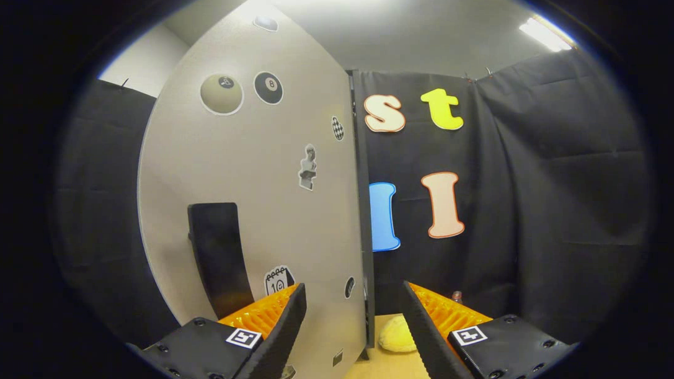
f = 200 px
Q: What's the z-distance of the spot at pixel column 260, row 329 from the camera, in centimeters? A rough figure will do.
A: 8 centimeters.
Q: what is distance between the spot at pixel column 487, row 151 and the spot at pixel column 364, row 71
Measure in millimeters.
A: 806 millimeters.
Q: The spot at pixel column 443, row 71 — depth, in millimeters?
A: 886 millimeters.
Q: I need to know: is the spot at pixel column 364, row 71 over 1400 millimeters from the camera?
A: Nope.
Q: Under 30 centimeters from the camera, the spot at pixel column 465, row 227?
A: Nope.
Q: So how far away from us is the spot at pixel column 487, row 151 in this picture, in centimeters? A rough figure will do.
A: 73 centimeters.
